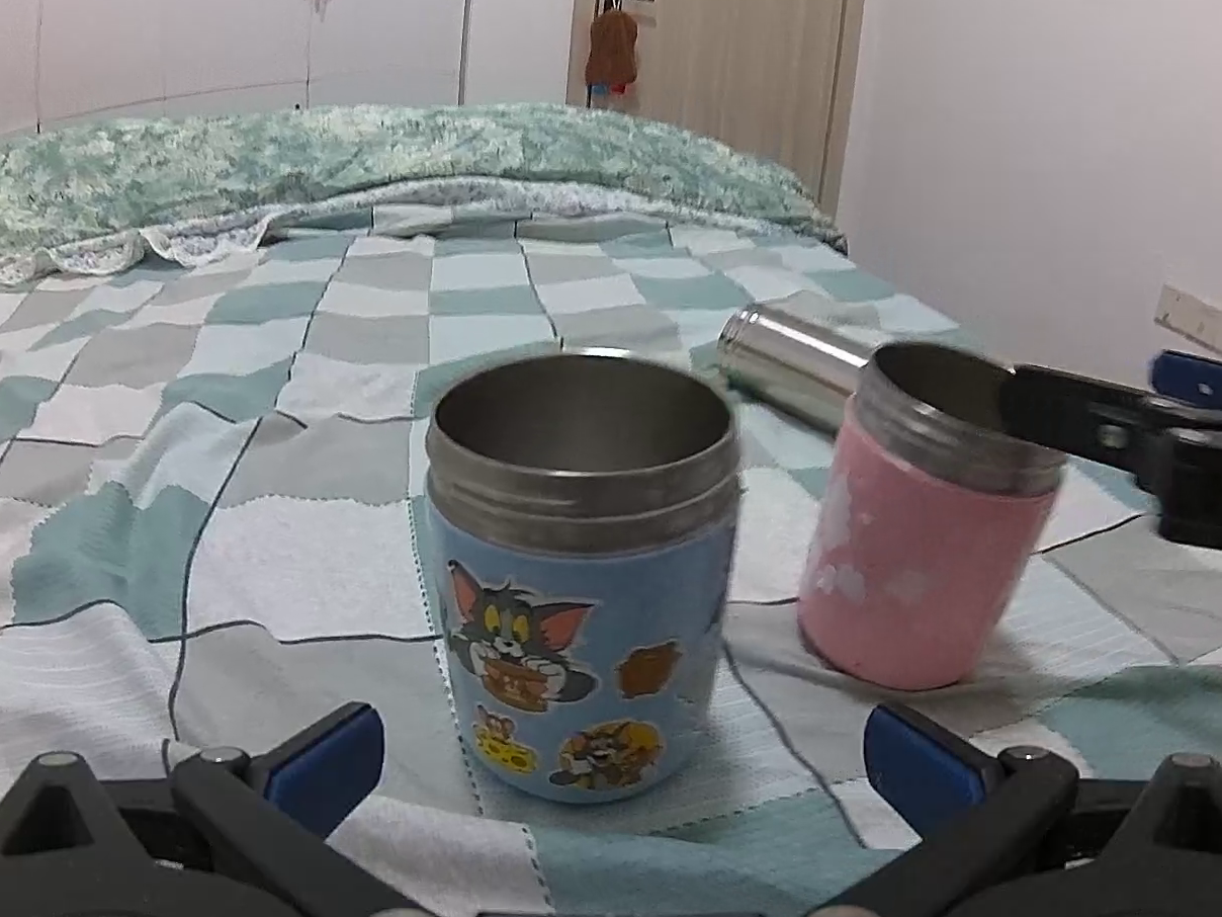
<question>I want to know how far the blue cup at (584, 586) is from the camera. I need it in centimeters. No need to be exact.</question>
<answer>About 17 centimeters from the camera.</answer>
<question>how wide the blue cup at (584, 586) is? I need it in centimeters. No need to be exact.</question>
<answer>Approximately 8 centimeters.</answer>
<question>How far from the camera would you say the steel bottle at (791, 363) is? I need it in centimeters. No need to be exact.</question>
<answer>47 centimeters from the camera.</answer>
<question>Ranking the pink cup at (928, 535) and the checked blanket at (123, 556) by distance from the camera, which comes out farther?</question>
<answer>The checked blanket, it's more distant.</answer>
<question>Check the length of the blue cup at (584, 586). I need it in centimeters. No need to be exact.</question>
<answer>Approximately 13 centimeters.</answer>
